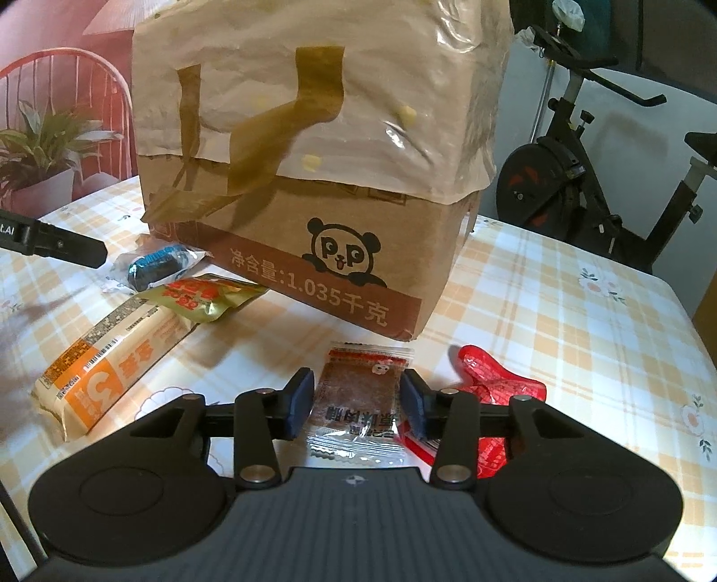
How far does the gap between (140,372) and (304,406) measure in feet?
0.366

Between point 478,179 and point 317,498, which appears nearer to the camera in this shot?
point 317,498

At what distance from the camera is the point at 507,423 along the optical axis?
80mm

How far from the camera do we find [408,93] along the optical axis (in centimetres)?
12.4

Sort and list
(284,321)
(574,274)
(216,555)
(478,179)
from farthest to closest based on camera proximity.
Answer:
(574,274)
(284,321)
(478,179)
(216,555)

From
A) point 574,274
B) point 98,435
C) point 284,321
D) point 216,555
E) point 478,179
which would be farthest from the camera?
point 574,274

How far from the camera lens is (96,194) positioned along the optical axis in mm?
429

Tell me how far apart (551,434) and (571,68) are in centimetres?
117.9

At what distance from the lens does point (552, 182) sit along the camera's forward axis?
3.369ft

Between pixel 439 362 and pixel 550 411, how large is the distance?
115 millimetres

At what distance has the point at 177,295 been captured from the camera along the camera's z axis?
0.178m

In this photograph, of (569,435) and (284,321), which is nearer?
(569,435)

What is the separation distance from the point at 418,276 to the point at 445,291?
8.8 centimetres

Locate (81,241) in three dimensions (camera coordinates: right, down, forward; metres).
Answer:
(-0.165, -0.032, 0.150)

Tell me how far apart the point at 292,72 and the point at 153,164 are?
177 mm

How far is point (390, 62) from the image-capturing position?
119 millimetres

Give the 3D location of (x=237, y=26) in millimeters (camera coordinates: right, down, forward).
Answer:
(-68, -156, 138)

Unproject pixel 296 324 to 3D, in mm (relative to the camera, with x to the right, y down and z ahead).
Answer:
(-36, 18, 208)

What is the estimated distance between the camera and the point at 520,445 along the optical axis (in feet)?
0.213

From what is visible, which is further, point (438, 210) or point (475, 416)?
point (438, 210)

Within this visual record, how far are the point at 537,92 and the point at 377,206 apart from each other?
1.648 metres

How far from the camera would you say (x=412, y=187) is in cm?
14.7

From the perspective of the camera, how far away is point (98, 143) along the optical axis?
0.447m
